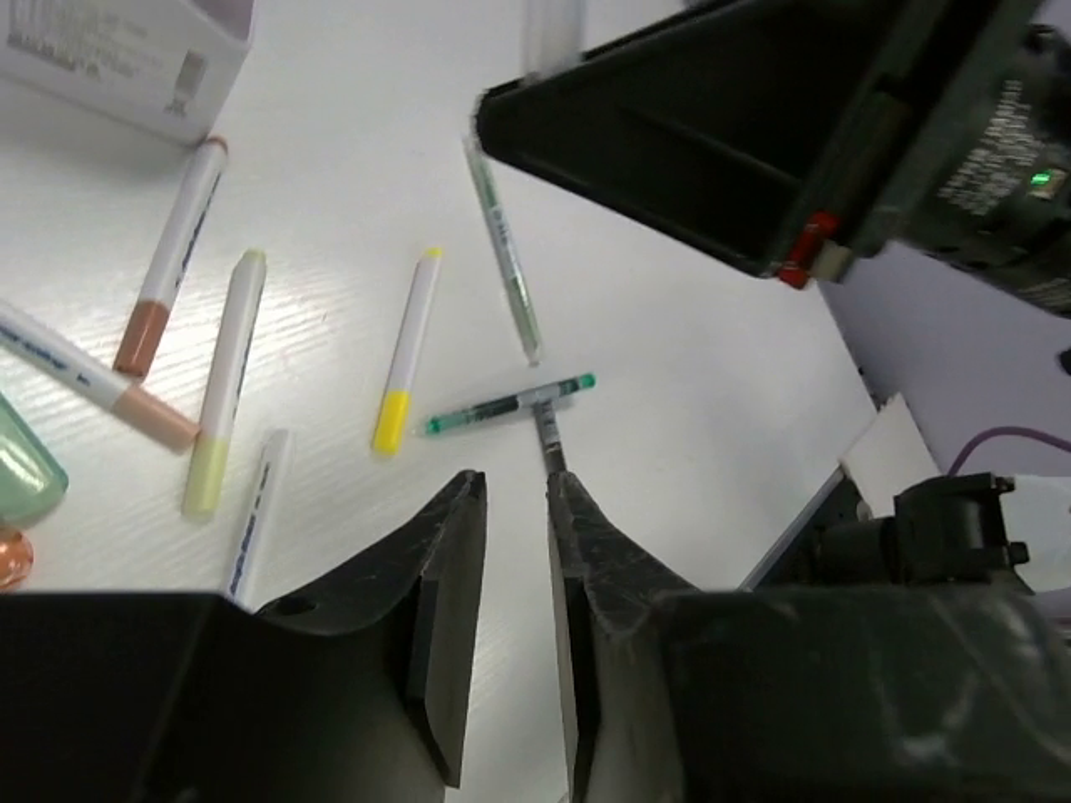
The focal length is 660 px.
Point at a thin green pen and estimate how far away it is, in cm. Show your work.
Pixel: (507, 258)
Opposite edges: (470, 136), (538, 363)
Span in the image = √((538 − 470)² + (363 − 136)²) = 237 px
True span ≈ 15.7 cm
Depth = focal length × true span / span in the image = 660 × 15.7 / 237 = 43.7 cm
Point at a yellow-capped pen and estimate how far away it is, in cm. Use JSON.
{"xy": [419, 310], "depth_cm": 35.2}
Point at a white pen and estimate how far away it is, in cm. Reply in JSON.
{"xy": [251, 271], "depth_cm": 30.3}
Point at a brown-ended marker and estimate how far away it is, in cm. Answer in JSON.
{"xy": [169, 266], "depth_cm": 27.3}
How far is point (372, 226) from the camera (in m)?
0.355
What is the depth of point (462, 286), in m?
0.383
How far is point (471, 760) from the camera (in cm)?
30.5
